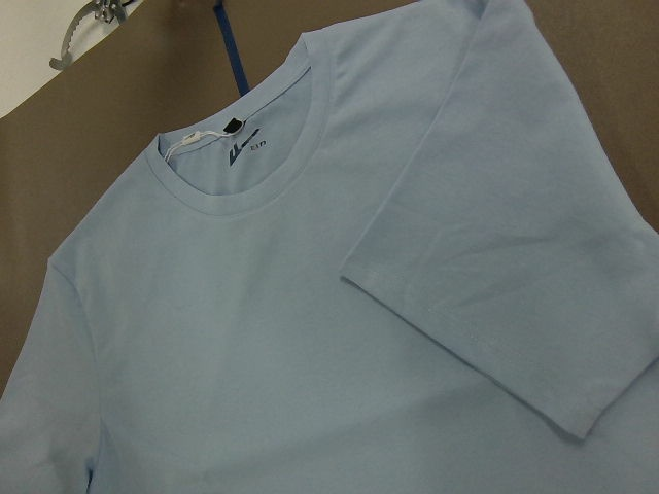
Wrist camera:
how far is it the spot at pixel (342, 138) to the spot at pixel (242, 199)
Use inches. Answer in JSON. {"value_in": 3.8}
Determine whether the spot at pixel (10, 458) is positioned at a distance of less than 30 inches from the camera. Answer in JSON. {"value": true}
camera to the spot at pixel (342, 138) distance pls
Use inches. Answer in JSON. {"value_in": 14.2}
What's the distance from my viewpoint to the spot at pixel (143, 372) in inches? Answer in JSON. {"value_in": 16.0}
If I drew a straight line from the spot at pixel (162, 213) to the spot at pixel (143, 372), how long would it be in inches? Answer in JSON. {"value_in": 5.4}
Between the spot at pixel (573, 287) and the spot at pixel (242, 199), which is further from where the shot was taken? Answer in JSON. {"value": "spot at pixel (242, 199)"}
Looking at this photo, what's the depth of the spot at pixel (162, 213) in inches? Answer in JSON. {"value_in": 16.7}
